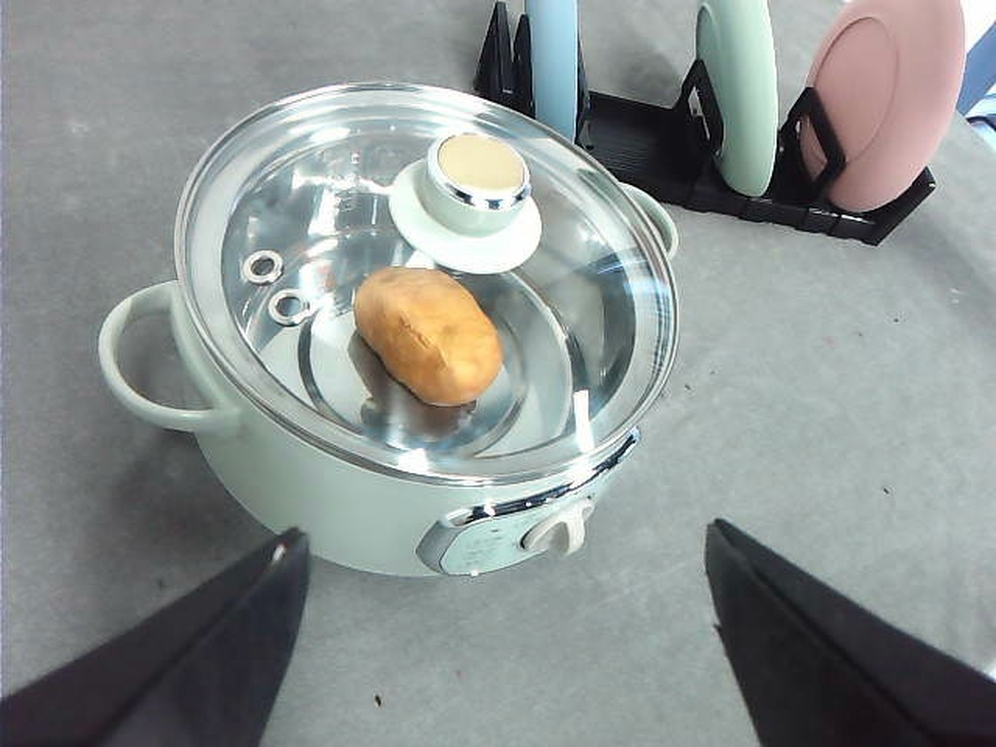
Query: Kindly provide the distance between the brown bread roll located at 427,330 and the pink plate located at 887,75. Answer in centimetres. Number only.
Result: 44.5
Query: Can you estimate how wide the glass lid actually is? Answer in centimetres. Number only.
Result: 23.8
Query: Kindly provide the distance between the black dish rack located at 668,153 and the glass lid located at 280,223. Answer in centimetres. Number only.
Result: 42.2
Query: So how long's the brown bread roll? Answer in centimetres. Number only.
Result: 8.8
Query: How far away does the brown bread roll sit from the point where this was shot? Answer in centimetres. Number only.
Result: 36.8
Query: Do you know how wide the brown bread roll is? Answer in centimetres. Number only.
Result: 6.2
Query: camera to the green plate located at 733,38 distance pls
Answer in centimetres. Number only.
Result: 53.1
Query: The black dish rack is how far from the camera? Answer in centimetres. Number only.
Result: 67.6
